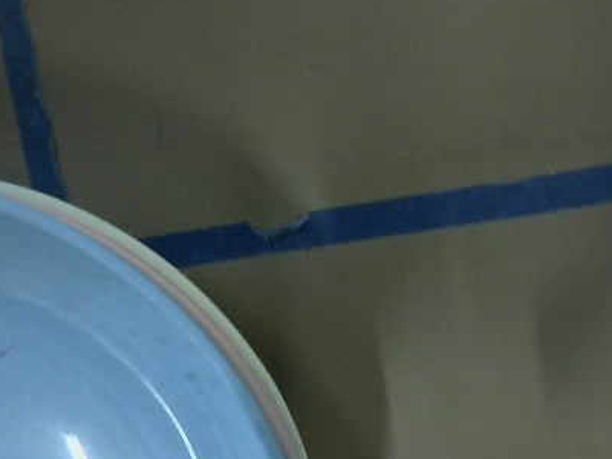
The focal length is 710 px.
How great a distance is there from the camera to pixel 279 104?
0.19 m

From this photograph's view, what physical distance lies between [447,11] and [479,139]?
33 mm

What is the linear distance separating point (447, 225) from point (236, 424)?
76 mm

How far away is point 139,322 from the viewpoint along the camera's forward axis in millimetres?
181

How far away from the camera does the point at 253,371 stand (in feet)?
0.59

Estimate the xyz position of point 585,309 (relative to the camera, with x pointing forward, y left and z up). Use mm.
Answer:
(187, -75, -21)

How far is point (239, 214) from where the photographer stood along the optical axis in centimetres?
19.4

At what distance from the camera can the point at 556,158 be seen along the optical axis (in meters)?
0.18

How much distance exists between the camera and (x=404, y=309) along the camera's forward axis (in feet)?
0.63

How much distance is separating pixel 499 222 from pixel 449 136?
0.086 feet

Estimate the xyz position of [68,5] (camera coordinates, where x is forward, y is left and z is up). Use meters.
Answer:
(0.192, 0.063, 0.059)

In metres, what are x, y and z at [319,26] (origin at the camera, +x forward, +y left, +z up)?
(0.185, -0.003, 0.052)

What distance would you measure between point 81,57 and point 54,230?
0.05 meters

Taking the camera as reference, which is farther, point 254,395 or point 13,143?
point 13,143

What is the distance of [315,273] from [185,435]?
0.188 ft

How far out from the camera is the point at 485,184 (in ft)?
0.61

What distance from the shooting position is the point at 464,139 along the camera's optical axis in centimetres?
18.5

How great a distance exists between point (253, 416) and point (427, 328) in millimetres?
53

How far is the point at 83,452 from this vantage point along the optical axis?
0.20 m
